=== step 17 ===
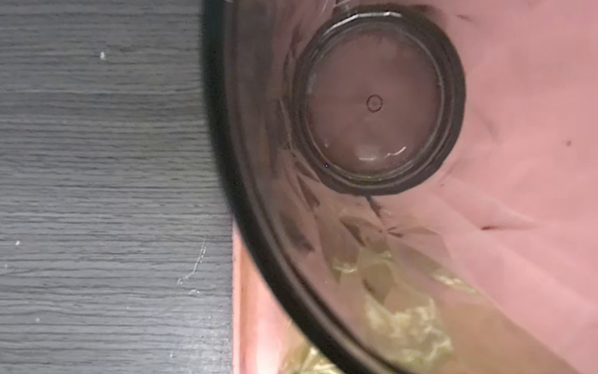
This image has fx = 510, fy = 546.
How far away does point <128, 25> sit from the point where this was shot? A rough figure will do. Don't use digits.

one hundred eighty-seven millimetres

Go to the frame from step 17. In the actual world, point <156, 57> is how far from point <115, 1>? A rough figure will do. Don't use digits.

twenty-three millimetres

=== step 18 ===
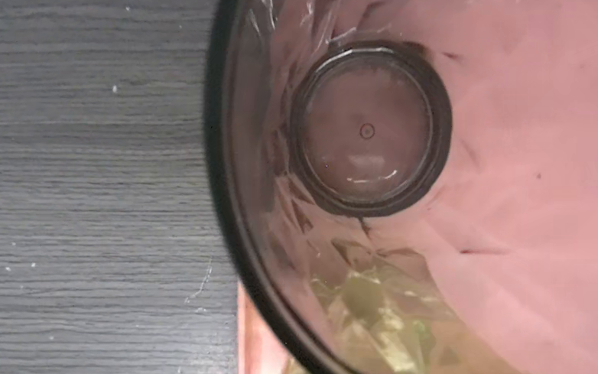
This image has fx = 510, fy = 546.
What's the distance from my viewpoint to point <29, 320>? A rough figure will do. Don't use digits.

two hundred five millimetres

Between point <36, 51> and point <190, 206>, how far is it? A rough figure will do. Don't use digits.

eighty millimetres

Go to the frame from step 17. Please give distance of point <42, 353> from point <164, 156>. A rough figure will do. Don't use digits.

ninety-four millimetres

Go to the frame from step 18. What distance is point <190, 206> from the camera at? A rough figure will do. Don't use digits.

two hundred five millimetres

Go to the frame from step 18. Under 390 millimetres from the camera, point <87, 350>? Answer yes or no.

yes

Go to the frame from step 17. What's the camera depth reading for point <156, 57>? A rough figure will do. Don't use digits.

one hundred eighty-nine millimetres

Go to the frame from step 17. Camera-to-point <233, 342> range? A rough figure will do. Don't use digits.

one hundred ninety-five millimetres

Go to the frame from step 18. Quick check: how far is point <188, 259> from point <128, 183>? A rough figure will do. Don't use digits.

thirty-seven millimetres

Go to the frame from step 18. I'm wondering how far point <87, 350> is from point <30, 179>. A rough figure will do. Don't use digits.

seventy-one millimetres

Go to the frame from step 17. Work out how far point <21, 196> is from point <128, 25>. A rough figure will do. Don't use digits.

seventy-three millimetres

